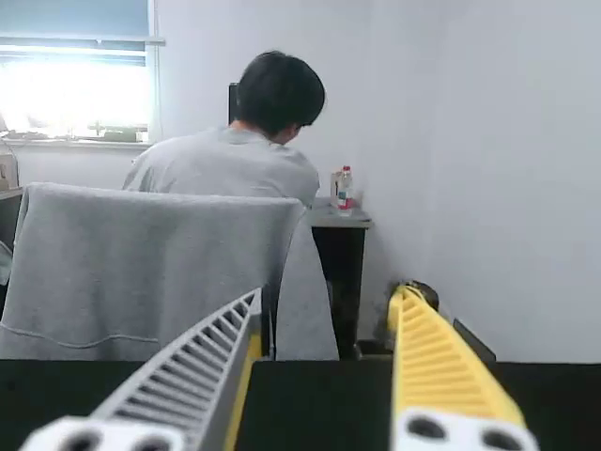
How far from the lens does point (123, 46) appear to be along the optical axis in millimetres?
2487

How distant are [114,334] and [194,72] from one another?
210.6 cm

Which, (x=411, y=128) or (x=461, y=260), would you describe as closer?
(x=461, y=260)

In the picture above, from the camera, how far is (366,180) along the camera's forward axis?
8.980 ft

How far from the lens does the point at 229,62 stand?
247.2 cm

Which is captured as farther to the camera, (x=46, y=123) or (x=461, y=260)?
(x=46, y=123)

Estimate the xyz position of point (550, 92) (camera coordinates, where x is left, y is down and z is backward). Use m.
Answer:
(-0.783, -0.384, -1.288)

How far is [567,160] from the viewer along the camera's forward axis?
121.5cm

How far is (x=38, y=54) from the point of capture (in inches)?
98.88

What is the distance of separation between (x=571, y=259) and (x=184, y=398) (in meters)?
1.374

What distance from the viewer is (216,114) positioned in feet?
8.255

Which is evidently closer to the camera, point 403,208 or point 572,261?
point 572,261

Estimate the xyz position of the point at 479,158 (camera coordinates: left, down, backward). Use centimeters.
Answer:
(-72.7, -23.8, -165.0)

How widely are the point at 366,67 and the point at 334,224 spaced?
976 mm

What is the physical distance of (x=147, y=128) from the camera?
2560mm

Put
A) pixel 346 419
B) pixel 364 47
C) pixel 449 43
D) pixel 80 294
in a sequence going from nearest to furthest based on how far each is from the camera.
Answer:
1. pixel 346 419
2. pixel 80 294
3. pixel 449 43
4. pixel 364 47

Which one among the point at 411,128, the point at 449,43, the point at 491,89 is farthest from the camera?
the point at 411,128

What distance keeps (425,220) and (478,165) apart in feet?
1.675

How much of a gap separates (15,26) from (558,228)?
2915 millimetres

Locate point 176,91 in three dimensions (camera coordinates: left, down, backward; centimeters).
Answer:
(66.9, -75.2, -250.8)

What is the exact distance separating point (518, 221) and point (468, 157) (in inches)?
15.91

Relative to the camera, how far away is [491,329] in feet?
5.146

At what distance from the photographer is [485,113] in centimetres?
161.9
